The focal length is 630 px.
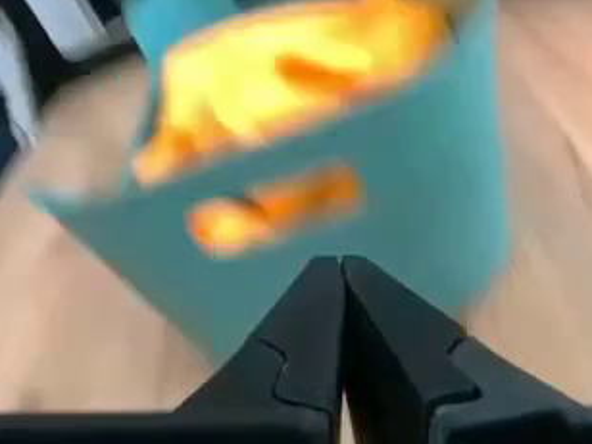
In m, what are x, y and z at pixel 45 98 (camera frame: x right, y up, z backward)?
(-0.307, 0.151, -0.749)

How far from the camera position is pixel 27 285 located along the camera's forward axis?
0.425 m

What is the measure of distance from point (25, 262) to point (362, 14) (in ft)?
0.975

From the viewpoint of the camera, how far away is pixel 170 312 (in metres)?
0.255

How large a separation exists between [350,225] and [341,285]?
0.127 m

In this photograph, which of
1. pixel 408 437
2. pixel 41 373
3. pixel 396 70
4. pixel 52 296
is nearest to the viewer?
pixel 408 437

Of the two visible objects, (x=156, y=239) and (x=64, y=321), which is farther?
(x=64, y=321)

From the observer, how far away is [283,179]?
200 millimetres

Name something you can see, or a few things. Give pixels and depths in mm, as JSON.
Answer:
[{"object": "tub", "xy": [418, 166], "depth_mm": 206}]

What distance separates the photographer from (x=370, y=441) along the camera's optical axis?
0.086 m

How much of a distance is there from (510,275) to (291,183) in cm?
11.4

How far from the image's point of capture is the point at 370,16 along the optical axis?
335 millimetres

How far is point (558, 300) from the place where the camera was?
0.252m

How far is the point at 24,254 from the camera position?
0.462m

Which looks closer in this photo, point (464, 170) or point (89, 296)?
point (464, 170)

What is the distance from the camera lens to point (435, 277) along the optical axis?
246mm

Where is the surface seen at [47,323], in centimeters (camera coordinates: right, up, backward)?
(-15.2, -6.2, -38.2)

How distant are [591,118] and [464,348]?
0.296m
